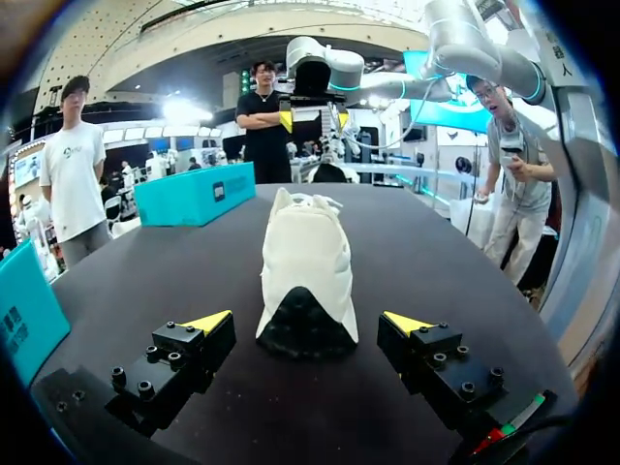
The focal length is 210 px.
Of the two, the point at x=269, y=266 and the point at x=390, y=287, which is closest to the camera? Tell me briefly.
The point at x=269, y=266 is nearer.
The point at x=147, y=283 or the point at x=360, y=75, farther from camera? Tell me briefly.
I think the point at x=360, y=75.
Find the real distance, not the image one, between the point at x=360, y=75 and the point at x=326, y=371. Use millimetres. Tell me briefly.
Somewhere around 619 mm.
